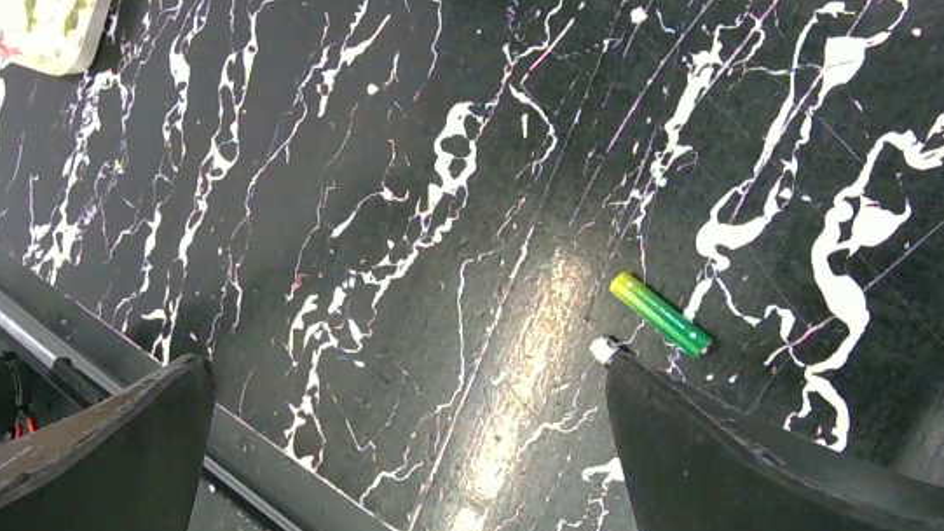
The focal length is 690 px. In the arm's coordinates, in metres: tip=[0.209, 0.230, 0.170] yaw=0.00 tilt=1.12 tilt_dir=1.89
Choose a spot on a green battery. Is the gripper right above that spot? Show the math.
Green battery: pixel (629, 287)
Spot straight below the gripper: (623, 382)
Offset right in the image: about 0.007 m
Offset up in the image: about 0.037 m
Image right, in the arm's axes = (cos(yaw), sin(yaw)) = (cos(0.00), sin(0.00)) = (1.000, 0.000)
Image up, in the arm's axes = (-sin(yaw), cos(yaw)) = (0.000, 1.000)
Move = offset right * image right + offset up * image up = 0.007 * (1.000, 0.000) + 0.037 * (0.000, 1.000) = (0.007, 0.037) m
Target = tip + move = (0.209, 0.230) + (0.007, 0.037) = (0.216, 0.267) m
Distance to move = sqrt(0.007^2 + 0.037^2) = 0.038 m
Lined up (within 0.02 m)? 0.038 >= 0.02, so no
